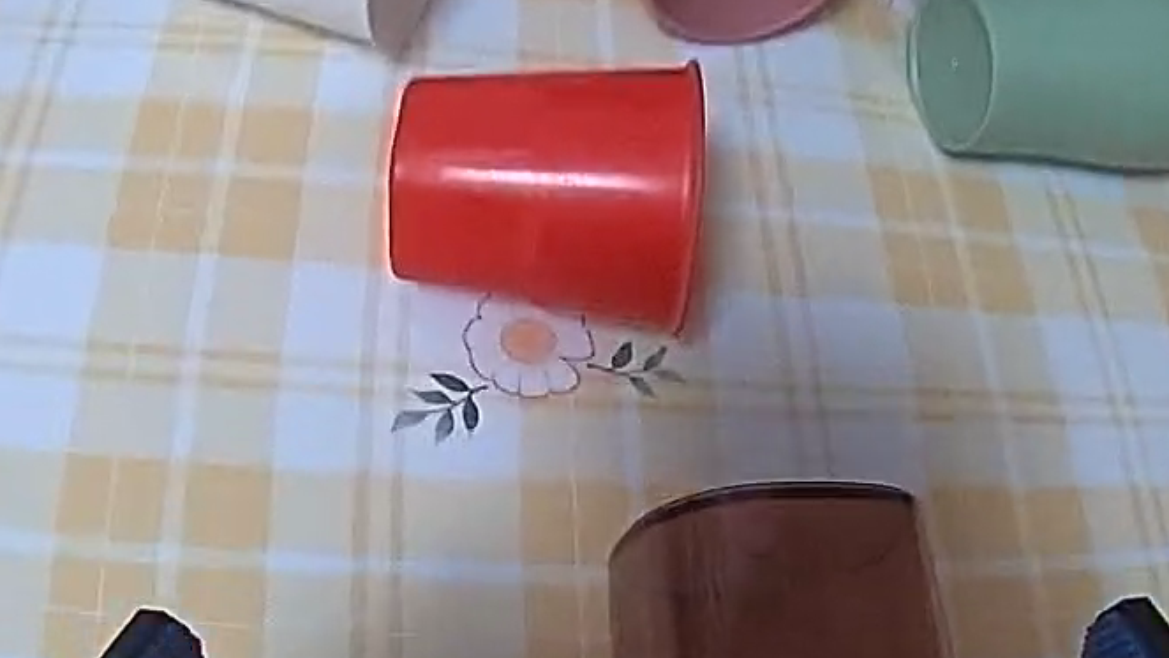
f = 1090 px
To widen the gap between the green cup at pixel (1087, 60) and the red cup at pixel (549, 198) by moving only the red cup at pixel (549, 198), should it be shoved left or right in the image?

left

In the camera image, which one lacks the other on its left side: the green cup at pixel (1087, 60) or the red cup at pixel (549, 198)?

the red cup

